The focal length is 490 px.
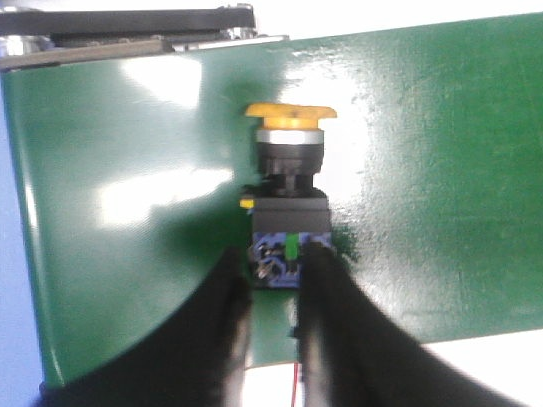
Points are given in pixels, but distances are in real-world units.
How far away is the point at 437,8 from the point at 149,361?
0.747ft

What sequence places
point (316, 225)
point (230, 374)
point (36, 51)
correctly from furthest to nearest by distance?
1. point (36, 51)
2. point (316, 225)
3. point (230, 374)

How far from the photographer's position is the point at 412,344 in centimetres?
7.7

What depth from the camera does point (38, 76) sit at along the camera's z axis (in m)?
0.22

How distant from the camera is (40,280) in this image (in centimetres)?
22.9

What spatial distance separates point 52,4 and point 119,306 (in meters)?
0.15

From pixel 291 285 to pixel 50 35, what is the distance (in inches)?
6.03

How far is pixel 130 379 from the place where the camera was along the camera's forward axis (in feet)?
0.22

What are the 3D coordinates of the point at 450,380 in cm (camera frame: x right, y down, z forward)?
(2.4, 2.3, 6.7)

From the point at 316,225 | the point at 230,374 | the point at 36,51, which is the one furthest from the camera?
the point at 36,51

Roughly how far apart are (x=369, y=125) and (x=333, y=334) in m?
0.15

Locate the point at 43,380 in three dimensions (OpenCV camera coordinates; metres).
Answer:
(-0.104, 0.080, 0.233)

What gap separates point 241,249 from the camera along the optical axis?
8.98 inches

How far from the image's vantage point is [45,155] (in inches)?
8.72

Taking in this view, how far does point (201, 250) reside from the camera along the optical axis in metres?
0.23

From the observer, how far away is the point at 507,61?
0.22 metres

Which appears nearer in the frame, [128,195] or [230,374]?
[230,374]

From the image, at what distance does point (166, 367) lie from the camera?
7.0cm

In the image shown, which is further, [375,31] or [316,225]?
[375,31]

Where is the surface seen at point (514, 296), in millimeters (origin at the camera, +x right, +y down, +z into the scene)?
(114, 43, 234)

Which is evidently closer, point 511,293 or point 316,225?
point 316,225

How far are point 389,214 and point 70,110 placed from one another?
0.499 feet

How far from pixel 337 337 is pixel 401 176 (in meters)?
0.15
